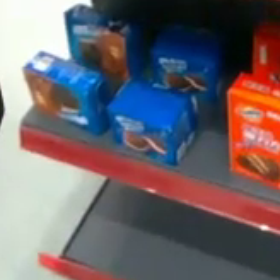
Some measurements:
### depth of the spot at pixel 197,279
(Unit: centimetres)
121.3 centimetres.

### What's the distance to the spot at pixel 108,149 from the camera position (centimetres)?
91.7 centimetres.

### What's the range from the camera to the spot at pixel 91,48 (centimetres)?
100.1 centimetres.

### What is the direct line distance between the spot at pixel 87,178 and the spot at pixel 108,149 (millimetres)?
555 millimetres.

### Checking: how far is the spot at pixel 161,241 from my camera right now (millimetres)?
1282 millimetres.

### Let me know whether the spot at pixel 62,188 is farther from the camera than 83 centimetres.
Yep.

